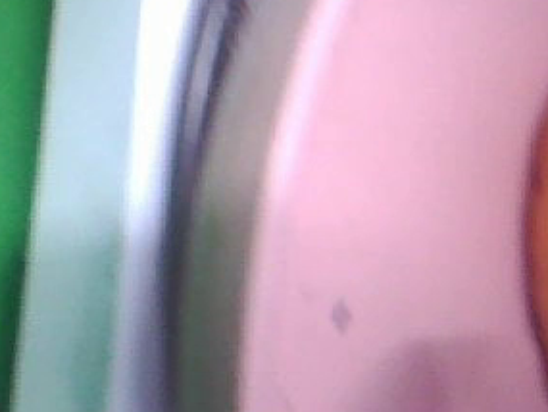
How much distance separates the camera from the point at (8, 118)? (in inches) ~5.9 inches
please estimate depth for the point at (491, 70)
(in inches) ~6.6 inches
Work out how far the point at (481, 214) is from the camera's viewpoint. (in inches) ~6.7 inches
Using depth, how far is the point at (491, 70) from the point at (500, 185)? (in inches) ~0.8 inches
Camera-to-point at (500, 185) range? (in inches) ~6.9 inches
